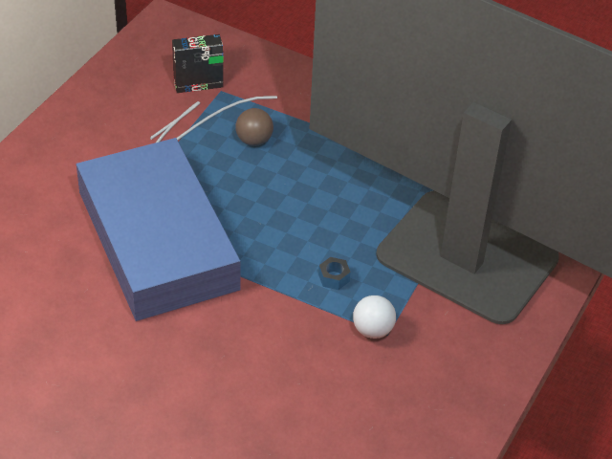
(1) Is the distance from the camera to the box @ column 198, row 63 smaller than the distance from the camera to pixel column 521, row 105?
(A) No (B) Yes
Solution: (A)
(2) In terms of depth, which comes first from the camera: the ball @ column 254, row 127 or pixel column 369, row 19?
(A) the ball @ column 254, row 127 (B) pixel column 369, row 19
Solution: (B)
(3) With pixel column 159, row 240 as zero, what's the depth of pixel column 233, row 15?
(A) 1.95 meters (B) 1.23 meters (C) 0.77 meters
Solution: (A)
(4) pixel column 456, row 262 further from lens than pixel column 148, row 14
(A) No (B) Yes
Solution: (A)
